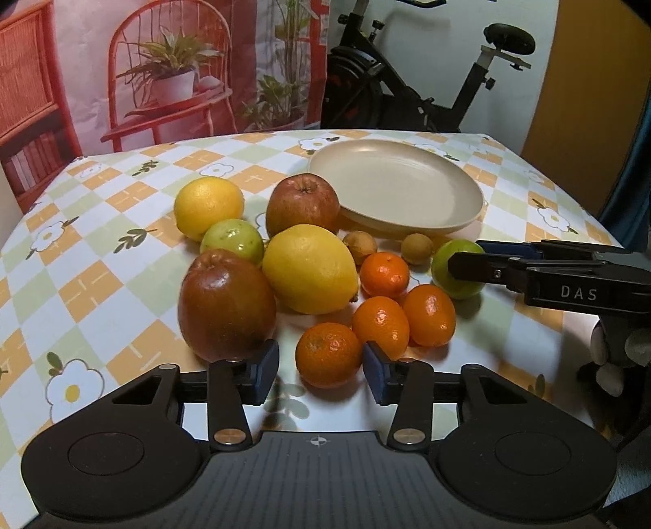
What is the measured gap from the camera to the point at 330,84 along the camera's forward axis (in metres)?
1.221

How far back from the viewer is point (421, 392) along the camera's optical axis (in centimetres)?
8.0

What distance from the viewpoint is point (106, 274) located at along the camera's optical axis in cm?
22.5

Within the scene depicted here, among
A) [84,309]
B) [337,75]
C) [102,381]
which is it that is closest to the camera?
[102,381]

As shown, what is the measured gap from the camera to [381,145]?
374 millimetres

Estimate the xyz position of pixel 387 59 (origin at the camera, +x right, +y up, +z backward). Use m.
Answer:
(0.350, 1.103, -1.240)

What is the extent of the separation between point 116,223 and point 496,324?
1.240ft

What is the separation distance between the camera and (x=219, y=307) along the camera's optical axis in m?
0.148

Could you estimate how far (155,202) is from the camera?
30.3 centimetres

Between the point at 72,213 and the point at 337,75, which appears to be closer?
the point at 72,213

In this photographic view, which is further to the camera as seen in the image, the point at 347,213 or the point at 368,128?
the point at 368,128

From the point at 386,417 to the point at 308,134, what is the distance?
0.429 m

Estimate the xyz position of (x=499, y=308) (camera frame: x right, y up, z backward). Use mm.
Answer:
(149, -27, -219)

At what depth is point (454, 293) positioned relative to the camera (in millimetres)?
207

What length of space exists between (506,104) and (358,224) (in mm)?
1338

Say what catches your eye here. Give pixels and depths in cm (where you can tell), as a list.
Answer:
- beige plate (467, 212)
- small mandarin (328, 354): 14.6 cm

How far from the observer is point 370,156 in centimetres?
37.1

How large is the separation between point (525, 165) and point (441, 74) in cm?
102.5
